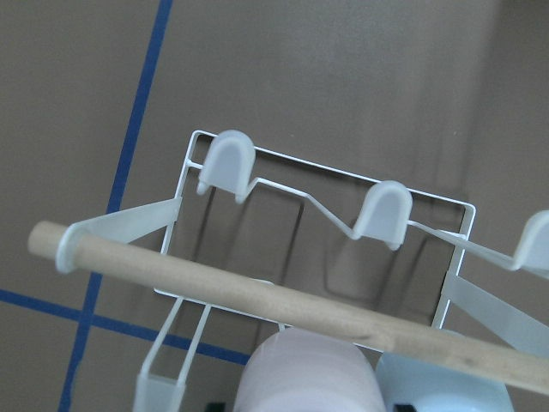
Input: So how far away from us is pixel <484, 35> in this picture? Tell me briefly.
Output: Looks like 0.312 m.
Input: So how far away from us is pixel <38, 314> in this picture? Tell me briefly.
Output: Looks like 0.329 m.
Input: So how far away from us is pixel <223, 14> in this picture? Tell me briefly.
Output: Looks like 0.313 m.
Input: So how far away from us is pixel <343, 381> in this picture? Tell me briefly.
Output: Looks like 0.142 m.
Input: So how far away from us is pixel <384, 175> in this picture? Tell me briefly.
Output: Looks like 0.319 m.
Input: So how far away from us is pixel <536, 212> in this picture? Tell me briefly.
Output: Looks like 0.320 m.
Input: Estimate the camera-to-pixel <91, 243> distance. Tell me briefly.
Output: The depth is 0.151 m.
